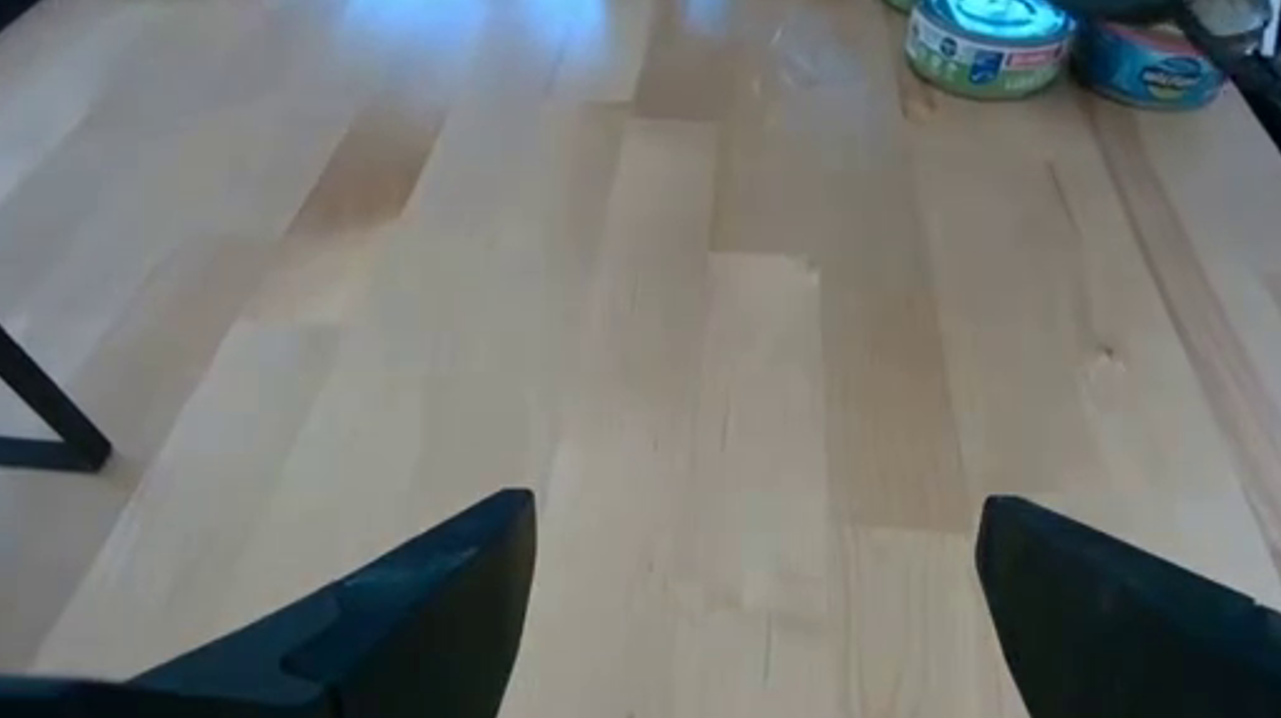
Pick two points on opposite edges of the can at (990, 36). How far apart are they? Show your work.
True size ≈ 7.9 cm
Edge pixels: (908, 36), (1068, 36)
Size in pixels = 1068 − 908 = 160 px
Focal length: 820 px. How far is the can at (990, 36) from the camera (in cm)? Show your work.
Distance = focal length × true size / size in pixels = 820 × 7.9 / 160 = 40.5 cm
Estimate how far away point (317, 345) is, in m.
0.312
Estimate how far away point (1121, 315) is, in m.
0.325
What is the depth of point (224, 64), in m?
0.438
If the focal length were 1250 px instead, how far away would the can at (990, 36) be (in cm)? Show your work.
Distance = focal length × true size / size in pixels = 1250 × 7.9 / 160 = 61.7 cm
